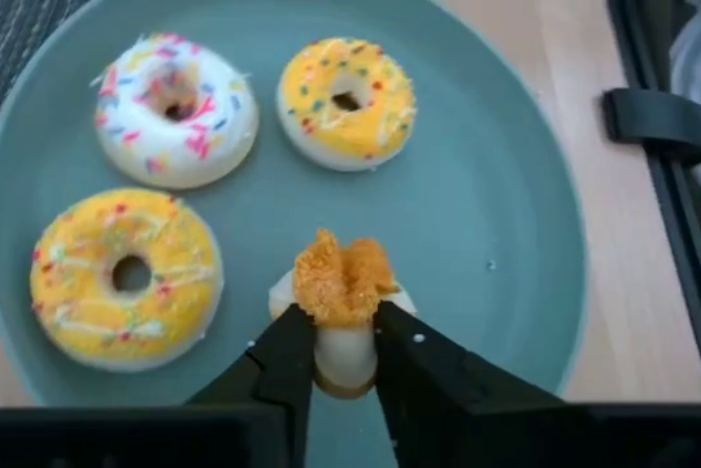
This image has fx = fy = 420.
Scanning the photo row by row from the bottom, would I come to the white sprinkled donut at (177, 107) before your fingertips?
No
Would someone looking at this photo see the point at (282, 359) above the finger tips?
No
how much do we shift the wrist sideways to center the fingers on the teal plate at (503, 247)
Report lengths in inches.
Right 2.5 in
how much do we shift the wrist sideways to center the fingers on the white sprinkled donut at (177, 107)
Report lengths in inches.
Left 1.9 in
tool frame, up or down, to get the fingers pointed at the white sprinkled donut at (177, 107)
Up
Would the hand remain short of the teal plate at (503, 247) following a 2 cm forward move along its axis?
Yes
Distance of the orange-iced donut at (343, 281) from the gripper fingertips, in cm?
1.0 cm
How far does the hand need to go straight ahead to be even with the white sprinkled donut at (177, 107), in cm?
4.3 cm
